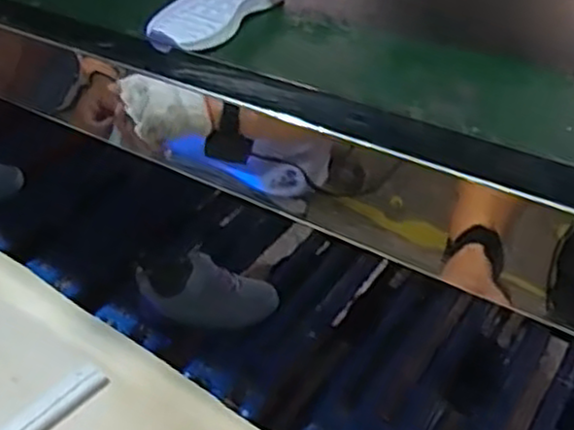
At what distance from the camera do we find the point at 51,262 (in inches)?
36.77

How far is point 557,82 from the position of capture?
55.0 cm

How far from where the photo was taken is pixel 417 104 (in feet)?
1.733

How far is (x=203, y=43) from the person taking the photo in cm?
58.9

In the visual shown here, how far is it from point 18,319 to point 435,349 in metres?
0.465

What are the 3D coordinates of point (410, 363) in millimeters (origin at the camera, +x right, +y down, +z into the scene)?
(137, 167, 856)

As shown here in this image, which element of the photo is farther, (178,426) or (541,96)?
(178,426)

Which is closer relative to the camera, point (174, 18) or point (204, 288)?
point (174, 18)

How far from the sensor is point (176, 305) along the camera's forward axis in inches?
31.69

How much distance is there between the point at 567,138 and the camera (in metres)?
0.488

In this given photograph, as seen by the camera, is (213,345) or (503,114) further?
(213,345)

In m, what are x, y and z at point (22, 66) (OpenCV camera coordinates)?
(-0.494, -0.277, 1.271)

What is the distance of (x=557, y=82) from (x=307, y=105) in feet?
0.625

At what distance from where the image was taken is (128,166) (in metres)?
0.969

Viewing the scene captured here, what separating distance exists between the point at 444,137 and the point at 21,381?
46.6cm

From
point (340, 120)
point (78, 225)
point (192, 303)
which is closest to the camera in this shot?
point (340, 120)

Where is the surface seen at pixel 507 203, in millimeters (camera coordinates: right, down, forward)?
(239, -15, 824)

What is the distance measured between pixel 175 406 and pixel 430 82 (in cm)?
36.1

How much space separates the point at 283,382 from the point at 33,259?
0.364 metres

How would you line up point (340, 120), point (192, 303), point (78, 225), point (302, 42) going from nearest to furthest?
point (340, 120), point (302, 42), point (192, 303), point (78, 225)

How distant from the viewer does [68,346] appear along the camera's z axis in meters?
0.709

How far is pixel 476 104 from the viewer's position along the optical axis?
0.527 m

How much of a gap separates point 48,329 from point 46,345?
21mm
